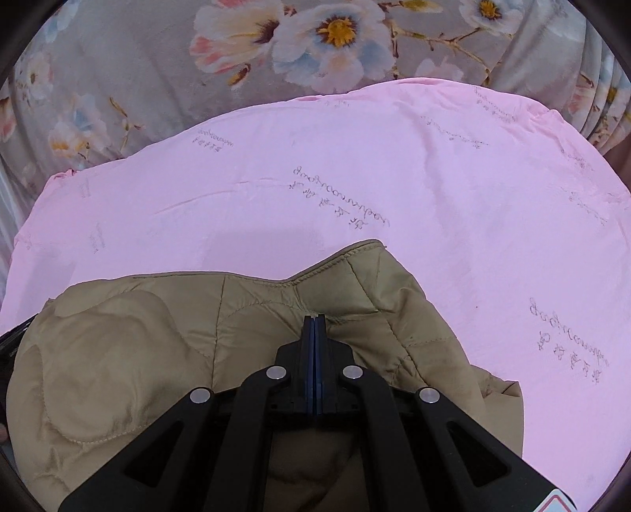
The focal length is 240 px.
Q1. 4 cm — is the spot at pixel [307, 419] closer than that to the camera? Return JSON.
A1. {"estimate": false}

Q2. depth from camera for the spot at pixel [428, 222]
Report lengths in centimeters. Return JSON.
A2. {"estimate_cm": 17.0}

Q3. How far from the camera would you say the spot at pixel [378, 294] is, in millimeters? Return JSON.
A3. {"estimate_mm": 124}

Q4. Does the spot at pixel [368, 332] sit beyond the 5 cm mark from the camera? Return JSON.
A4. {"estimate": true}

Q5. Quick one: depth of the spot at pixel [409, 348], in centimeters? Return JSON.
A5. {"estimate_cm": 10.4}

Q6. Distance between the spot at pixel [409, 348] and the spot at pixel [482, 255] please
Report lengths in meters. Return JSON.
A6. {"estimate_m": 0.096}

